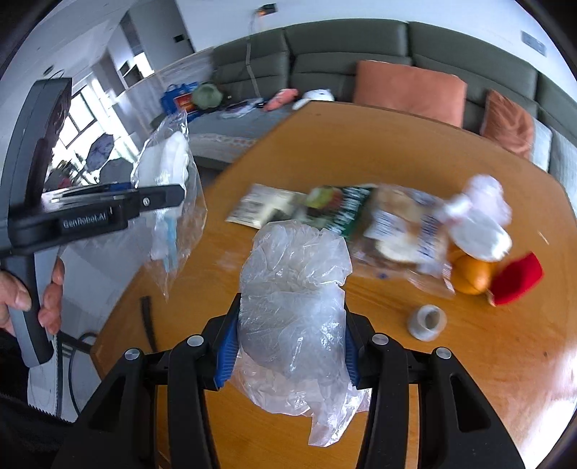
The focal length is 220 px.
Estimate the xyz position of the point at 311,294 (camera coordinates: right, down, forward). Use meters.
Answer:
(0.010, 0.022, 0.098)

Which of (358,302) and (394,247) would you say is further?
(358,302)

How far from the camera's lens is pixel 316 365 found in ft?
0.28

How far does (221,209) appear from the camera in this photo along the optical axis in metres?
0.33

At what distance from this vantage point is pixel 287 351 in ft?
0.29

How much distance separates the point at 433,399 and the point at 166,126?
23.1 cm

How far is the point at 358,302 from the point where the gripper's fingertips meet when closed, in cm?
11.0

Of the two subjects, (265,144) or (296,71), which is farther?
(296,71)

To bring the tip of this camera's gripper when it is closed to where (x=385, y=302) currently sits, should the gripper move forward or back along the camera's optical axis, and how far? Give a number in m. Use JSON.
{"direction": "forward", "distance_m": 0.076}

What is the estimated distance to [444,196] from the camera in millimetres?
259

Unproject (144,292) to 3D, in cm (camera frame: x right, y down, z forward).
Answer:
(-21.4, 7.0, 27.1)

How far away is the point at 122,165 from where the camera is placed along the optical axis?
2736 mm

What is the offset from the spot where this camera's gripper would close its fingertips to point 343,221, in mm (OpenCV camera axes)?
(53, -60, 87)

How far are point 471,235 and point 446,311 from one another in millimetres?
87

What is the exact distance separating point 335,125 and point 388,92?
68.7 cm

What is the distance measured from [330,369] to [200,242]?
10.52 inches

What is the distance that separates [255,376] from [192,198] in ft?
0.43

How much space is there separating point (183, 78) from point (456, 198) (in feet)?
7.06

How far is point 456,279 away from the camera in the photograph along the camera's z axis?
0.581ft

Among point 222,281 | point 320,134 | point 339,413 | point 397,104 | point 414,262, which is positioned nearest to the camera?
point 339,413

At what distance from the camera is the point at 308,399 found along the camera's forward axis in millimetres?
87

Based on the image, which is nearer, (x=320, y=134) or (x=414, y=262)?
(x=414, y=262)

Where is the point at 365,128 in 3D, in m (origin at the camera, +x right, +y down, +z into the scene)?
(0.156, -0.238, 0.387)

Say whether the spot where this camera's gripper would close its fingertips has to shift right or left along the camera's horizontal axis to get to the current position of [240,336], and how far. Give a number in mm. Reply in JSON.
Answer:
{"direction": "left", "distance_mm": 25}

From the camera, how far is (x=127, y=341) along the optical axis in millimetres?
229

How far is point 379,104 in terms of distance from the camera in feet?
2.73

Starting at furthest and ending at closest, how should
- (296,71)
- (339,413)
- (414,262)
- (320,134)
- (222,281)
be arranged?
(296,71)
(320,134)
(222,281)
(414,262)
(339,413)
